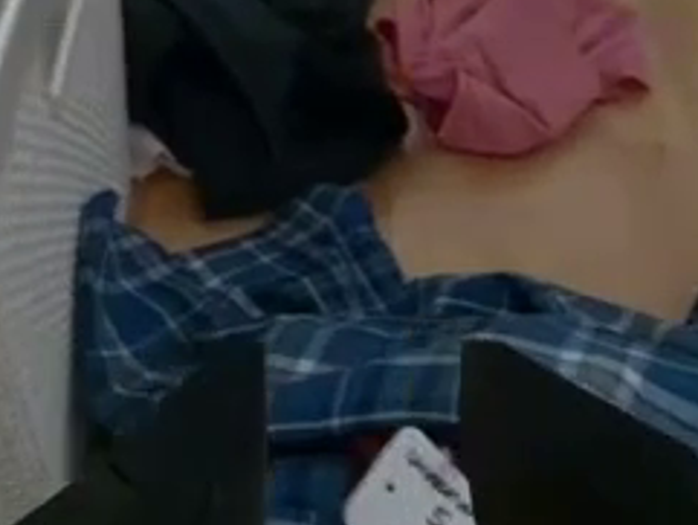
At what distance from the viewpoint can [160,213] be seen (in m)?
0.483

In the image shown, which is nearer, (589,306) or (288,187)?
(589,306)

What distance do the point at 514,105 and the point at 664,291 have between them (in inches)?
4.96

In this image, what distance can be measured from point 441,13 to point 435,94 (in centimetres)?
8.6

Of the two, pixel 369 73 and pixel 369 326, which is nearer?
pixel 369 326

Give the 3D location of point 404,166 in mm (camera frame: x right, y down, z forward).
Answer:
(29, -53, 516)

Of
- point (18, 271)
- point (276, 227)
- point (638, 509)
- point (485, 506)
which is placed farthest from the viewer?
point (276, 227)

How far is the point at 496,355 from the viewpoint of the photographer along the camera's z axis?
10.4 cm

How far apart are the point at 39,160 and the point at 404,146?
293mm

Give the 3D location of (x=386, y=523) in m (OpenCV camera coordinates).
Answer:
(0.009, 0.068, 0.251)

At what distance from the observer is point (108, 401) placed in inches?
12.70

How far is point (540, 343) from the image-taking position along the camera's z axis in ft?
0.950

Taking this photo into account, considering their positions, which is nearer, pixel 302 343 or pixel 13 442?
pixel 13 442

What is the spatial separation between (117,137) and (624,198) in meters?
0.264

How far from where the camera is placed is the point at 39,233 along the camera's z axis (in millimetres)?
264

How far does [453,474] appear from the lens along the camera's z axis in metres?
0.264

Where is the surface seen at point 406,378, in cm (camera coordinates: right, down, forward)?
(1.6, 3.4, 27.8)

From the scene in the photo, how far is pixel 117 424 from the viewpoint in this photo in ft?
1.034

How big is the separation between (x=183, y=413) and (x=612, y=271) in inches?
16.08

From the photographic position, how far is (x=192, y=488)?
2.73 inches

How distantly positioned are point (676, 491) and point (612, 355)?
0.744ft

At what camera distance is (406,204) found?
1.619ft

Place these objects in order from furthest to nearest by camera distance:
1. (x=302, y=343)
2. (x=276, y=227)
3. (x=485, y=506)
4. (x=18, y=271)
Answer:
(x=276, y=227) → (x=302, y=343) → (x=18, y=271) → (x=485, y=506)
